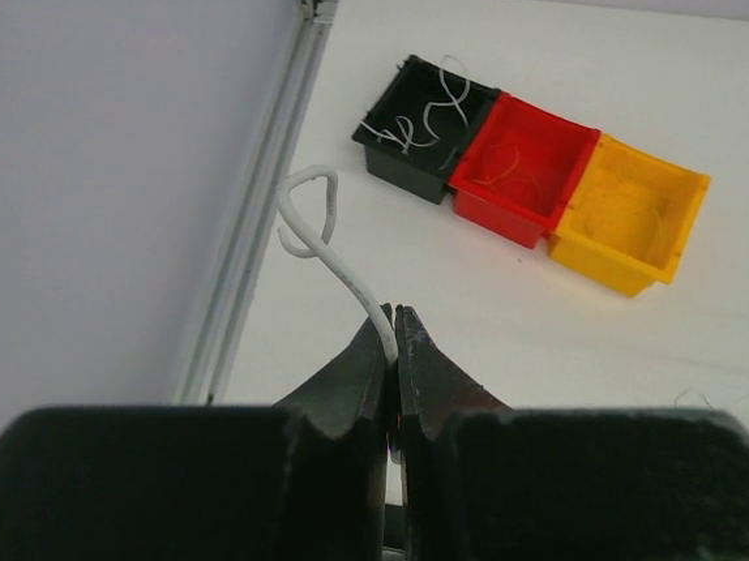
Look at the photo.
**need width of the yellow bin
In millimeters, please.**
approximately 119mm

